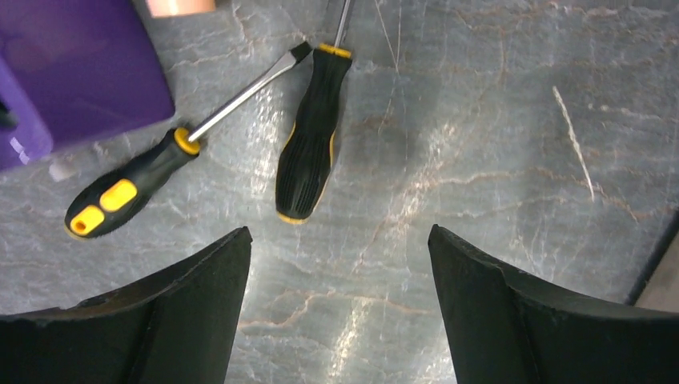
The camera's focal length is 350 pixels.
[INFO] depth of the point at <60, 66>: 4.6 inches
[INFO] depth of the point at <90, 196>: 6.7 inches
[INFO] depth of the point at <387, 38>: 6.1 inches
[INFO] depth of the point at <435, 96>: 6.5 inches
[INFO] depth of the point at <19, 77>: 4.1 inches
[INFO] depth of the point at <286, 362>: 10.0 inches
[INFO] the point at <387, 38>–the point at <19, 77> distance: 5.2 inches
